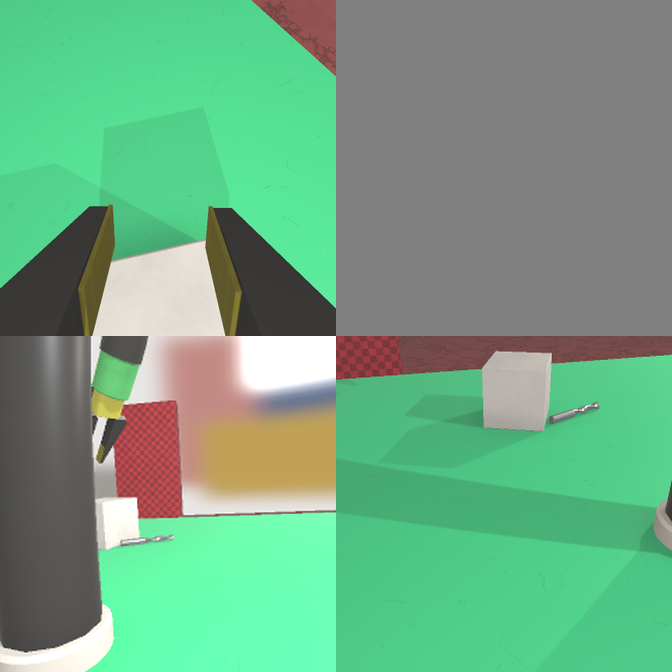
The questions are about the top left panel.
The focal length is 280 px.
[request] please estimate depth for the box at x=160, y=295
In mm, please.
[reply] roughly 168 millimeters
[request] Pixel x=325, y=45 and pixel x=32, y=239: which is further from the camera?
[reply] pixel x=325, y=45
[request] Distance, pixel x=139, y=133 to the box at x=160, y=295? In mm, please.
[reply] roughly 168 millimeters
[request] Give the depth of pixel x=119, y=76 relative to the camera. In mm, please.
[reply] roughly 309 millimeters
